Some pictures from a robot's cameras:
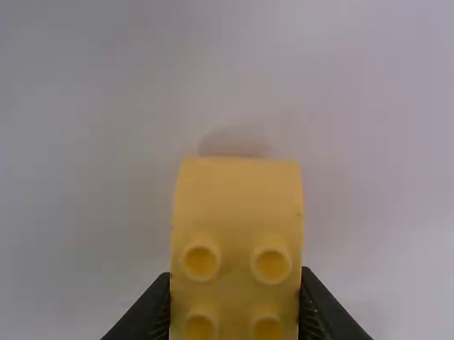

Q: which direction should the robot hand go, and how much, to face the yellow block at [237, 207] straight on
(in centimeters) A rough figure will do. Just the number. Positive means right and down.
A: 0, -3
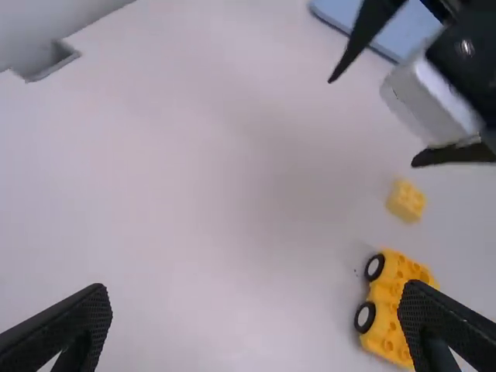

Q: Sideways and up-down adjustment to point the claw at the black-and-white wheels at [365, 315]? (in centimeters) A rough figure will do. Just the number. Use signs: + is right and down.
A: 9, 14
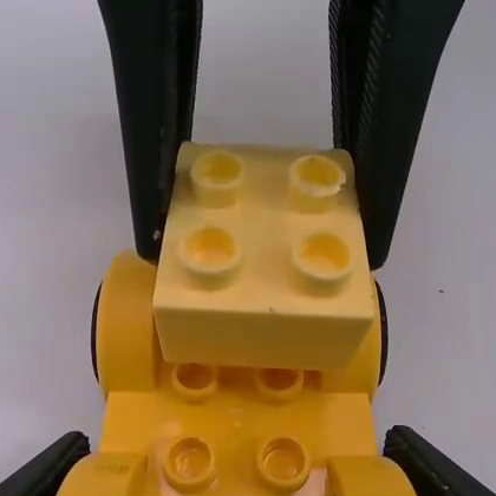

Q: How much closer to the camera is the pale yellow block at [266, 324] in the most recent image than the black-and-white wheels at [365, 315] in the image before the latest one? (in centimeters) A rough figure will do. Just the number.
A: 19
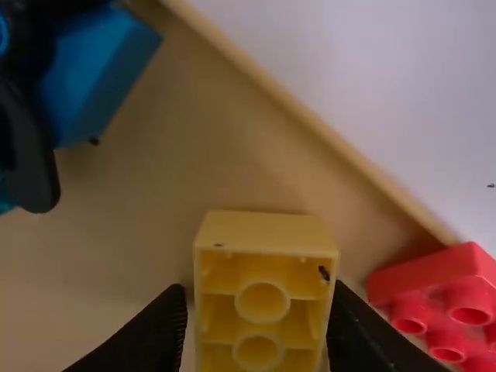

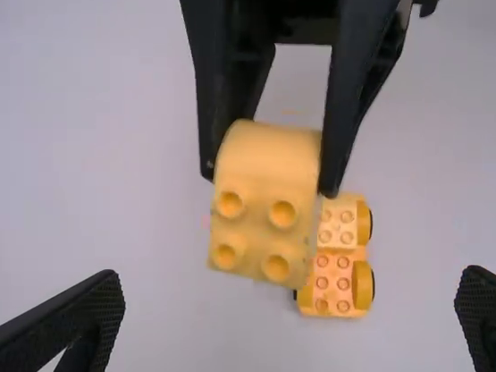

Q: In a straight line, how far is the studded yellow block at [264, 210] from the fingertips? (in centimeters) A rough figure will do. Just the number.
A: 2
